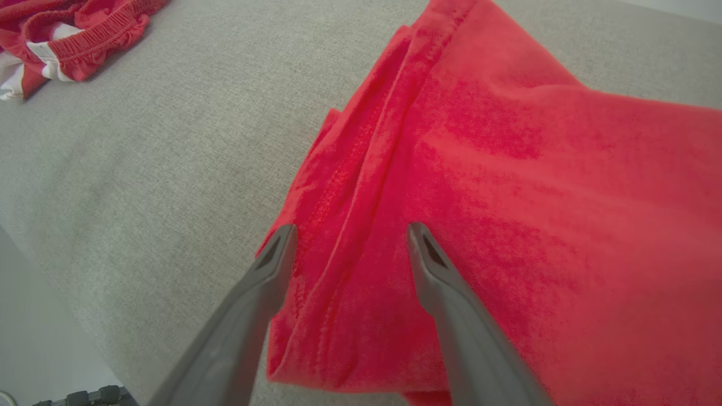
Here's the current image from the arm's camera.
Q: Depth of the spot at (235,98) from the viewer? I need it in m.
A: 0.195 m
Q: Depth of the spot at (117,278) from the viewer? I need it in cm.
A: 15.9 cm
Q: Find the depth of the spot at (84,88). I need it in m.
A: 0.240 m
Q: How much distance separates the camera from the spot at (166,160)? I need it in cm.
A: 18.4 cm
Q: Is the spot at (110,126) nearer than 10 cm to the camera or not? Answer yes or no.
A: no
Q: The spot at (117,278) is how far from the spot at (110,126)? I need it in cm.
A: 13.2 cm
